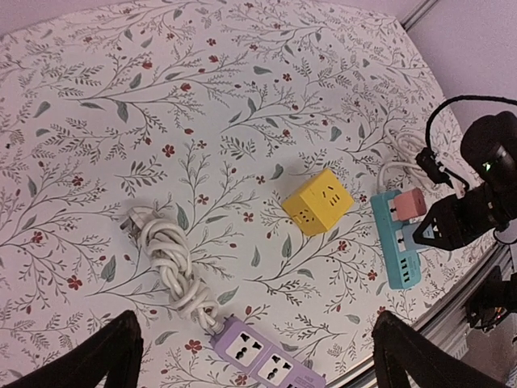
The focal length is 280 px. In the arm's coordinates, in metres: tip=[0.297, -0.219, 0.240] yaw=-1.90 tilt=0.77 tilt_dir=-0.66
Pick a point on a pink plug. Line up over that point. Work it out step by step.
Pink plug: pixel (409, 202)
Spot straight below the gripper: (200, 290)
Gap right in the picture: about 0.295 m
Gap up in the picture: about 0.111 m
Picture right, in the arm's axes = (cos(yaw), sin(yaw)) = (cos(-1.90), sin(-1.90)) = (-0.323, -0.946)
Picture up, in the arm's axes = (-sin(yaw), cos(yaw)) = (0.946, -0.323)
Move = gap right * picture right + gap up * picture up = 0.295 * (-0.323, -0.946) + 0.111 * (0.946, -0.323) = (0.010, -0.315) m
Target = tip + move = (0.297, -0.219) + (0.010, -0.315) = (0.307, -0.534) m
Length of the move = sqrt(0.010^2 + (-0.315)^2) = 0.315 m
Lined up already (within 0.02 m)? 0.315 >= 0.02, so no
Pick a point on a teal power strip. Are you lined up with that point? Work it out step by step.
Teal power strip: pixel (402, 262)
Spot straight below the gripper: (200, 290)
Gap right in the picture: about 0.307 m
Gap up in the picture: about 0.023 m
Picture right, in the arm's axes = (cos(yaw), sin(yaw)) = (cos(-1.90), sin(-1.90)) = (-0.323, -0.946)
Picture up, in the arm's axes = (-sin(yaw), cos(yaw)) = (0.946, -0.323)
Move = gap right * picture right + gap up * picture up = 0.307 * (-0.323, -0.946) + 0.023 * (0.946, -0.323) = (-0.077, -0.298) m
Target = tip + move = (0.297, -0.219) + (-0.077, -0.298) = (0.220, -0.517) m
Length of the move = sqrt((-0.077)^2 + (-0.298)^2) = 0.308 m
Lined up (within 0.02 m)? 0.308 >= 0.02, so no
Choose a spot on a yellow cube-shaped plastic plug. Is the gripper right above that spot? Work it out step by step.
Yellow cube-shaped plastic plug: pixel (321, 201)
Spot straight below the gripper: (200, 290)
Gap right in the picture: about 0.138 m
Gap up in the picture: about 0.103 m
Picture right, in the arm's axes = (cos(yaw), sin(yaw)) = (cos(-1.90), sin(-1.90)) = (-0.323, -0.946)
Picture up, in the arm's axes = (-sin(yaw), cos(yaw)) = (0.946, -0.323)
Move = gap right * picture right + gap up * picture up = 0.138 * (-0.323, -0.946) + 0.103 * (0.946, -0.323) = (0.053, -0.164) m
Target = tip + move = (0.297, -0.219) + (0.053, -0.164) = (0.350, -0.383) m
Length of the move = sqrt(0.053^2 + (-0.164)^2) = 0.172 m
Lined up (within 0.02 m)? 0.172 >= 0.02, so no
